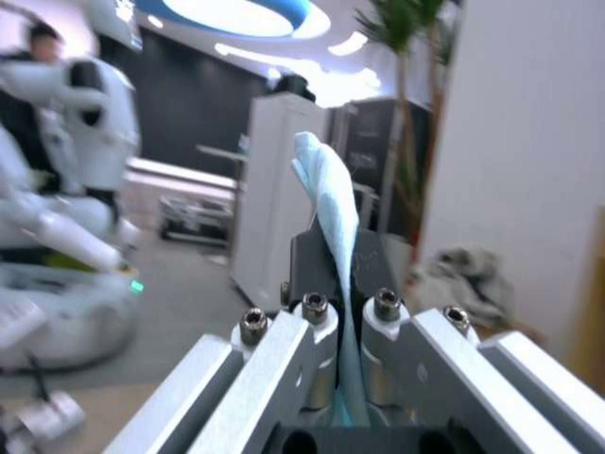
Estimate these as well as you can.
**Question:** Please report the distance between the lens and pixel <211, 226>.
Options: 2.03 m | 3.13 m
**Answer:** 3.13 m

**Question:** So how far away from us is pixel <275, 296> in this picture?
Options: 0.43 m | 0.90 m | 1.86 m
**Answer:** 1.86 m

**Question:** What's the camera's distance to pixel <603, 157>?
Options: 2.87 m | 4.48 m | 1.18 m | 1.84 m
**Answer:** 1.18 m

